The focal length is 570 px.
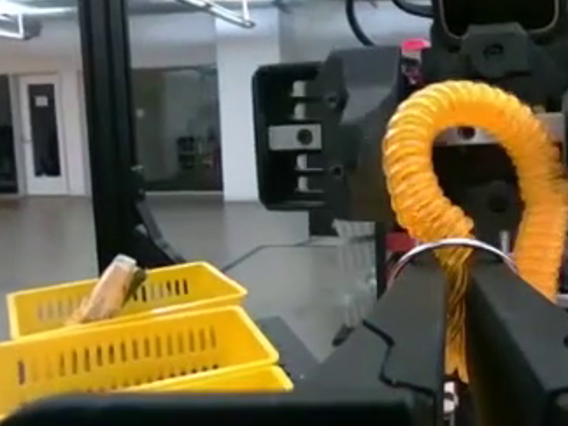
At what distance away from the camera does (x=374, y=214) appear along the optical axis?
15.3cm

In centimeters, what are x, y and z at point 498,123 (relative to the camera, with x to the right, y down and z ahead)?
(4.4, -1.8, 10.9)

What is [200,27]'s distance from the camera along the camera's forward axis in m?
5.328

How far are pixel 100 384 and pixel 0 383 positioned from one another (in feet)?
0.176

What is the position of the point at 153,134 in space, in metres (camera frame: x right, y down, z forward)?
(-1.208, -0.764, 5.694)

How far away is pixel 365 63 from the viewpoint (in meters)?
0.179

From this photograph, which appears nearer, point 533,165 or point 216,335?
point 533,165

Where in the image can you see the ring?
[472, 176]

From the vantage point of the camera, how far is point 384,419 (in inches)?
1.35

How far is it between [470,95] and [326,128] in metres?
0.089

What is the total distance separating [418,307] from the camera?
0.077m

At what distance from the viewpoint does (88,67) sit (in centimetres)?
57.6

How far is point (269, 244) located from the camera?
4698 mm

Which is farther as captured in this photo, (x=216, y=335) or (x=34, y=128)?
(x=34, y=128)

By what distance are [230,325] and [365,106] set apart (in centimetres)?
28.3

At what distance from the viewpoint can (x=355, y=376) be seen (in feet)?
0.200

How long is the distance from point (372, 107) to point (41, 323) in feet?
1.258

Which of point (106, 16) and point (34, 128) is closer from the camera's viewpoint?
point (106, 16)
